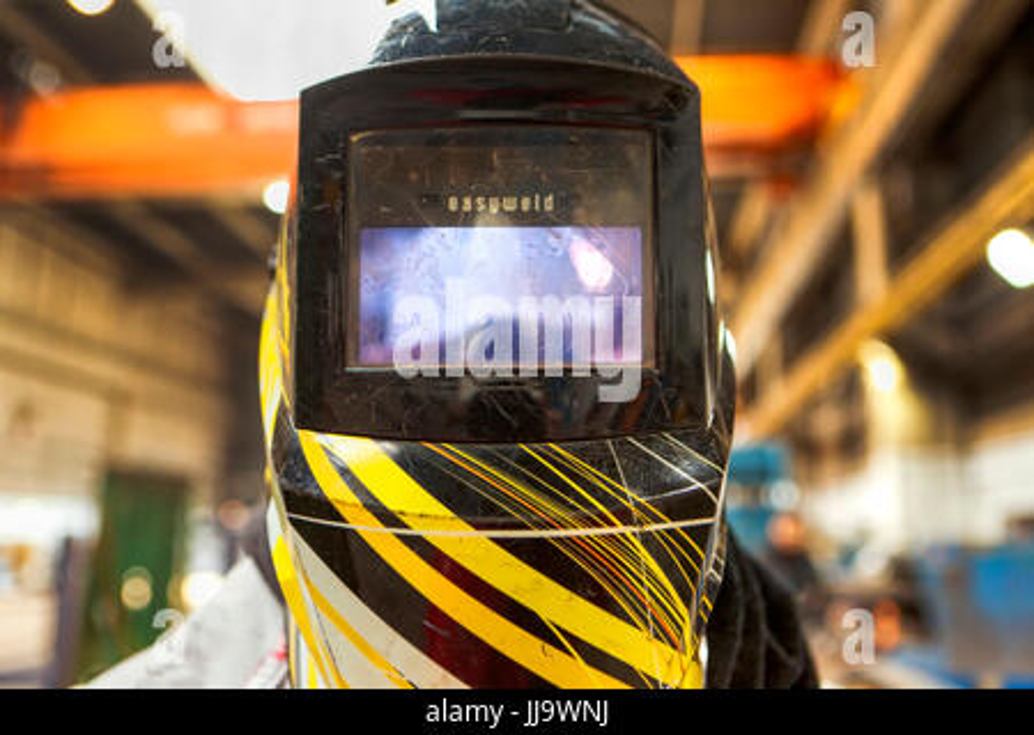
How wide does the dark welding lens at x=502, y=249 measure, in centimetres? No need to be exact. I'd say 11 cm.
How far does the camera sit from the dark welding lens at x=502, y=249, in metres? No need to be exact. Depth: 0.51 m.
